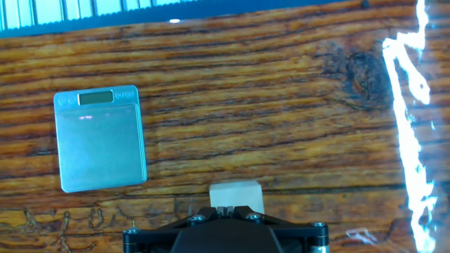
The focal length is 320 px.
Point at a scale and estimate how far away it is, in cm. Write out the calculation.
Pixel: (97, 112)
Edge pixels: (94, 88), (105, 188)
Size in pixels = sqrt((105 - 94)^2 + (188 - 88)^2) = 101 px
True size ≈ 12.6 cm
Distance from the camera = focal length * true size / size in pixels = 320 * 12.6 / 101 = 39.9 cm
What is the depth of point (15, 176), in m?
0.406
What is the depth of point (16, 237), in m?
0.401
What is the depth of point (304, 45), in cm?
42.7
